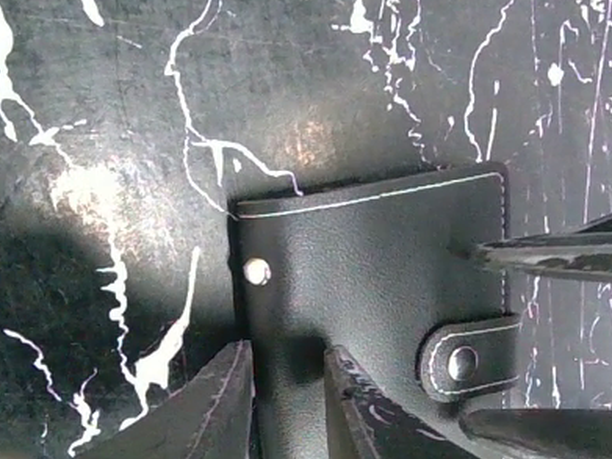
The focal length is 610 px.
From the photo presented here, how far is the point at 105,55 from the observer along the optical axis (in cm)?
12.8

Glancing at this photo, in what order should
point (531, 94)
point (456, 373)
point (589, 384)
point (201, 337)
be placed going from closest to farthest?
point (201, 337)
point (456, 373)
point (531, 94)
point (589, 384)

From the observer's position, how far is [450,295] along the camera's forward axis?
16.6 centimetres

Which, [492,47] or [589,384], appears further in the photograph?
[589,384]

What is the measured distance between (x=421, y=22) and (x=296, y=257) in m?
0.07

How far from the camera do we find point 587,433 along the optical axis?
157 mm

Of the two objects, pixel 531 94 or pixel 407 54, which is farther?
pixel 531 94

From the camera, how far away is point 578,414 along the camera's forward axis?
0.17 m

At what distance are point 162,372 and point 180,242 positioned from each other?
0.101 ft

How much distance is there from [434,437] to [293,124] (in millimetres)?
88

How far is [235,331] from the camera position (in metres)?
0.15

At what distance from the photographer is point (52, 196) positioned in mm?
125

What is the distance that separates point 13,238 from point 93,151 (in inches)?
0.95

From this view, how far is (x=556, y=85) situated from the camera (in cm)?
19.9

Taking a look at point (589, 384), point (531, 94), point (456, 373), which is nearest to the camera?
point (456, 373)

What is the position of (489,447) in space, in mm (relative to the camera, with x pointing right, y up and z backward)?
(50, -60, -163)

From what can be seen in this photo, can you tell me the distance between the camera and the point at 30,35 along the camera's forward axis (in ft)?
0.40

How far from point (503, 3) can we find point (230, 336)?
0.12 metres

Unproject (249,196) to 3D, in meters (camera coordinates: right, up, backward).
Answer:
(-0.014, 0.008, -0.148)

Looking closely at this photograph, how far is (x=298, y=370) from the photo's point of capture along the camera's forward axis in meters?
0.15

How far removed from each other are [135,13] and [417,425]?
3.93 inches

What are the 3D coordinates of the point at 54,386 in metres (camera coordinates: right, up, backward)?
(-0.054, -0.034, -0.128)

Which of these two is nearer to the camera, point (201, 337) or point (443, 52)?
point (201, 337)
